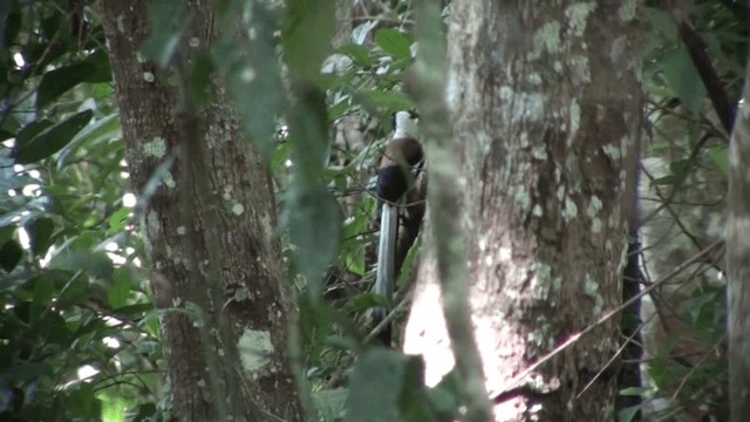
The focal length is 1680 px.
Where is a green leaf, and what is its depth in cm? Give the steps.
Location: (313, 232)
Endpoints: (311, 189), (316, 297)
Apparent size = sqrt((316 - 311)^2 + (297 - 189)^2) = 108 px
Real size ≈ 12.5 cm
Distance = focal length * real size / apparent size = 1680 * 12.5 / 108 = 194.4 cm
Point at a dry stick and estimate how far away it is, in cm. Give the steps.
Location: (601, 320)
Endpoints: (491, 397), (721, 240)
Apparent size = sqrt((721 - 491)^2 + (397 - 240)^2) = 278 px
Real size ≈ 42.4 cm
Distance = focal length * real size / apparent size = 1680 * 42.4 / 278 = 256.2 cm
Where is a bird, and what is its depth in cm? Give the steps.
Location: (389, 203)
Endpoints: (380, 337), (406, 111)
Apparent size = sqrt((406 - 380)^2 + (337 - 111)^2) = 227 px
Real size ≈ 49.7 cm
Distance = focal length * real size / apparent size = 1680 * 49.7 / 227 = 367.8 cm
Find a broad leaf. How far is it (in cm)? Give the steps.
Location: (50, 138)
Endpoints: (15, 161), (93, 113)
Apparent size = sqrt((93 - 15)^2 + (161 - 113)^2) = 92 px
Real size ≈ 17.3 cm
Distance = focal length * real size / apparent size = 1680 * 17.3 / 92 = 315.9 cm
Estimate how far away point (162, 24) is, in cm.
203.9
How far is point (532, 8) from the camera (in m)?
2.56
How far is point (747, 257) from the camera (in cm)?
245.9
